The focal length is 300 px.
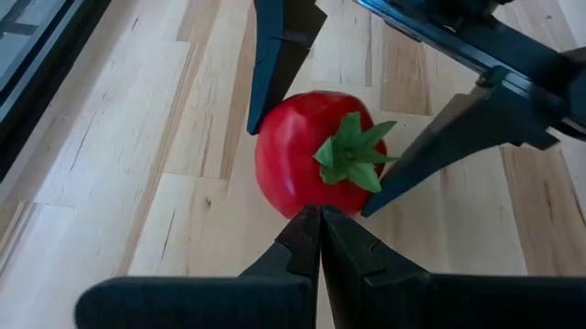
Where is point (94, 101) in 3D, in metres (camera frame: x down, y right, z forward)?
(-0.047, -0.143, 0.211)

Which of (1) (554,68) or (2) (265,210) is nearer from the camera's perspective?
(1) (554,68)

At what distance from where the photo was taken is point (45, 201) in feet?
0.582

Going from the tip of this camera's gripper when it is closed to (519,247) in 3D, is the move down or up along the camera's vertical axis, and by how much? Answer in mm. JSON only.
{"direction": "down", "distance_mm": 28}

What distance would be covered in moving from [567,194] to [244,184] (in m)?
0.207

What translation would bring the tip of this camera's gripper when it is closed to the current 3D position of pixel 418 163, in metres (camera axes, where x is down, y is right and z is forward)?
(-0.021, 0.042, 0.015)

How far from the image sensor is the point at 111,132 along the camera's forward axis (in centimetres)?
20.0

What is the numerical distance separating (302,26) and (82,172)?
0.162 meters

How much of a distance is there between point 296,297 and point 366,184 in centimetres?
9.1

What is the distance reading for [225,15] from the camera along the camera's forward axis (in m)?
0.255

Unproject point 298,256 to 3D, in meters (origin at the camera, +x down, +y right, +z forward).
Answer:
(0.020, 0.001, 0.065)

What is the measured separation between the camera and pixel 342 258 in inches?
2.81

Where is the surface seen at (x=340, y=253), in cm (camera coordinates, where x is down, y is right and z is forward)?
(2.2, 1.1, 7.4)

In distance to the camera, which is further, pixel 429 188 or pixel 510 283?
pixel 429 188

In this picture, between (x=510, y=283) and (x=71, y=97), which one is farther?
(x=71, y=97)

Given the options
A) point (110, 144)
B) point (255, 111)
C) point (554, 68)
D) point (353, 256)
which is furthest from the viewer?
point (110, 144)

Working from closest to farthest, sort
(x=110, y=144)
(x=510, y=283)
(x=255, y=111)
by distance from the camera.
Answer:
(x=510, y=283), (x=255, y=111), (x=110, y=144)

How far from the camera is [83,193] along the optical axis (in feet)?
0.591

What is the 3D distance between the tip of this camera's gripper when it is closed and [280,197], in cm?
3.0

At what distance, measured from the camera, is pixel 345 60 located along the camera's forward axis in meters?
0.235

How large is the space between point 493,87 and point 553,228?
13.1 centimetres

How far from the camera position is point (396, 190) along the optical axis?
0.132 metres

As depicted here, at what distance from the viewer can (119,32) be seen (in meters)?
0.242

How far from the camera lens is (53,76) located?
21.2 cm

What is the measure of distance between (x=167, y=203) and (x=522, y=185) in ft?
0.740

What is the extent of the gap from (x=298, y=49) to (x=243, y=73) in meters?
0.088

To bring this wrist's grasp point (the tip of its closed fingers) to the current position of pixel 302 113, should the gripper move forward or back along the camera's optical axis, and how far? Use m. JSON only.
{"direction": "forward", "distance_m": 0.020}
